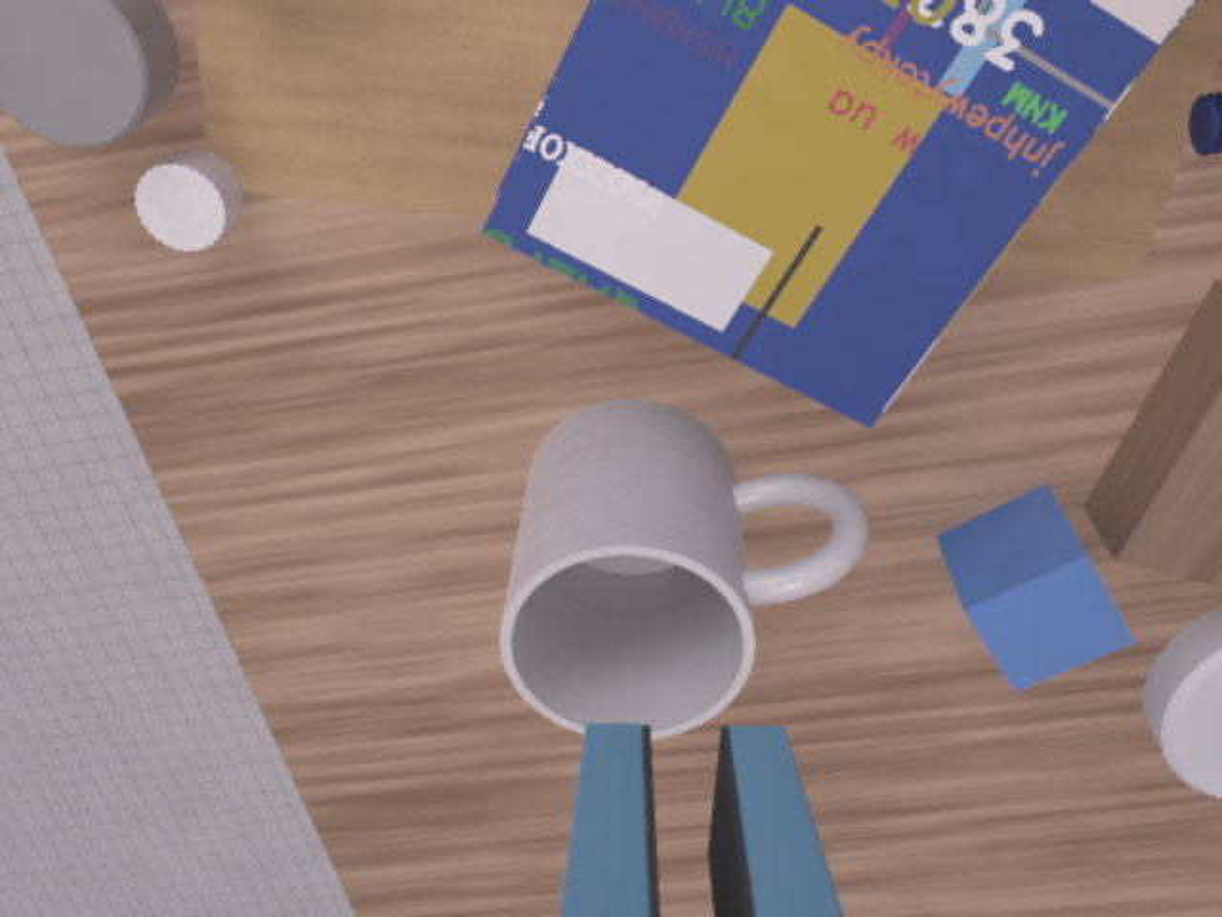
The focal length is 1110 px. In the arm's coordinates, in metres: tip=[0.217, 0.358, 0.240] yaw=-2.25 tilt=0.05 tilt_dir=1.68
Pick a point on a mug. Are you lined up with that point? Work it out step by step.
Mug: pixel (642, 606)
Where the gripper would land: (663, 171)
Offset right in the picture ≈ 0.003 m
Offset up in the picture ≈ -0.150 m
Picture right, in the arm's axes = (cos(yaw), sin(yaw)) = (cos(-2.25), sin(-2.25)) = (-0.628, -0.778)
Picture up, in the arm's axes = (-sin(yaw), cos(yaw)) = (0.778, -0.628)
Move = offset right × picture right + offset up × picture up = 0.003 × (-0.628, -0.778) + (-0.150) × (0.778, -0.628) = (-0.119, 0.092) m
Goal = tip + move = (0.217, 0.358) + (-0.119, 0.092) = (0.098, 0.450) m
Length of the move = √((-0.119)² + 0.092²) = 0.150 m
Lined up (within 0.02 m)? 0.150 ≥ 0.02, so no
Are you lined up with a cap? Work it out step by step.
Cap: pixel (189, 199)
Where the gripper would land: (663, 171)
Offset right in the picture ≈ -0.129 m
Offset up in the picture ≈ -0.018 m
Picture right, in the arm's axes = (cos(yaw), sin(yaw)) = (cos(-2.25), sin(-2.25)) = (-0.628, -0.778)
Picture up, in the arm's axes = (-sin(yaw), cos(yaw)) = (0.778, -0.628)
Move = offset right × picture right + offset up × picture up = -0.129 × (-0.628, -0.778) + (-0.018) × (0.778, -0.628) = (0.067, 0.112) m
Goal = tip + move = (0.217, 0.358) + (0.067, 0.112) = (0.284, 0.470) m
Length of the move = √(0.067² + 0.112²) = 0.131 m
Lined up (within 0.02 m)? 0.131 ≥ 0.02, so no
